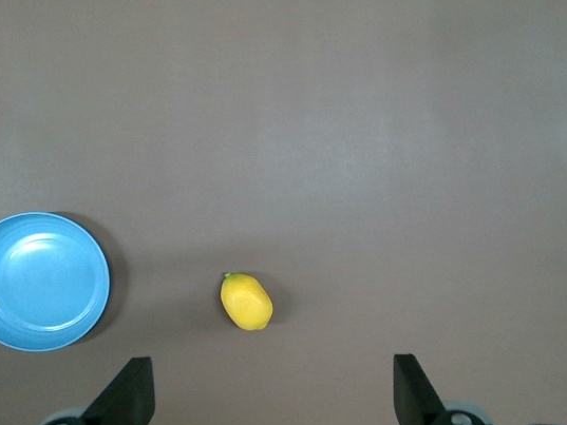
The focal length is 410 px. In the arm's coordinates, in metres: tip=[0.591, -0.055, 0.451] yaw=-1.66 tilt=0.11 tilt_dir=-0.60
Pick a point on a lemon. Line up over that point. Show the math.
Lemon: at (247, 302)
Going straight down, the gripper lands at: (275, 245)
Error right in the image ≈ -0.040 m
Error up in the image ≈ -0.071 m
Image right, in the arm's axes = (cos(yaw), sin(yaw)) = (cos(-1.66), sin(-1.66)) = (-0.089, -0.996)
Image up, in the arm's axes = (-sin(yaw), cos(yaw)) = (0.996, -0.089)
Move = error right · image right + error up · image up = -0.040 · (-0.089, -0.996) + (-0.071) · (0.996, -0.089) = (-0.067, 0.046) m
Goal = tip + move = (0.591, -0.055) + (-0.067, 0.046) = (0.524, -0.009) m
Distance to move = √((-0.067)² + 0.046²) = 0.081 m
Lined up to begin with (within 0.02 m)? 0.081 ≥ 0.02, so no
